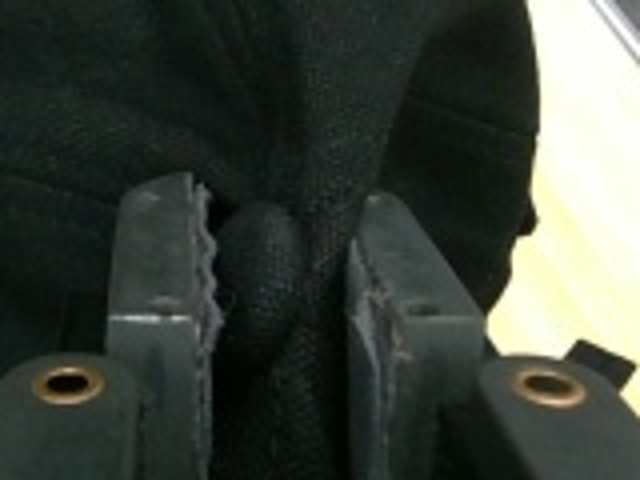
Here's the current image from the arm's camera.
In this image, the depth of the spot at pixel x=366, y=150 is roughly 10 centimetres.
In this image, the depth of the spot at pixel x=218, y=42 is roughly 11 centimetres.
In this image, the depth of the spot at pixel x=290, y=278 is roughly 9 centimetres.
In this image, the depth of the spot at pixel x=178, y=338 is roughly 8 centimetres.
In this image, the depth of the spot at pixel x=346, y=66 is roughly 10 centimetres.
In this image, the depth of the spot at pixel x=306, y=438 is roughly 9 centimetres.
